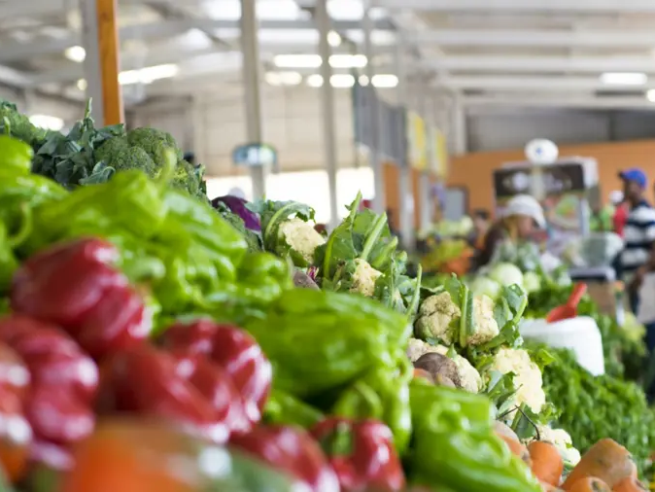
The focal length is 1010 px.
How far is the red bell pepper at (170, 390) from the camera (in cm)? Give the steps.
Endpoints: (105, 376), (224, 414)
True size ≈ 12.2 cm
Size in pixels = √((224 − 105)² + (414 − 376)²) = 125 px
Distance from the camera = focal length × true size / size in pixels = 1010 × 12.2 / 125 = 98.6 cm
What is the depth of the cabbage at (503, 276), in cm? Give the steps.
Endpoints: (488, 275), (523, 275)
True size ≈ 21.6 cm
Size in pixels = 523 − 488 = 35 px
Distance from the camera = focal length × true size / size in pixels = 1010 × 21.6 / 35 = 623.3 cm
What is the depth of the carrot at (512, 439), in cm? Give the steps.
Endpoints: (496, 421), (529, 461)
True size ≈ 10.2 cm
Size in pixels = √((529 − 496)² + (461 − 421)²) = 52 px
Distance from the camera = focal length × true size / size in pixels = 1010 × 10.2 / 52 = 198.1 cm
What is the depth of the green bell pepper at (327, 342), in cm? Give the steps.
Endpoints: (245, 328), (409, 328)
True size ≈ 22.9 cm
Size in pixels = 409 − 245 = 164 px
Distance from the camera = focal length × true size / size in pixels = 1010 × 22.9 / 164 = 141.0 cm
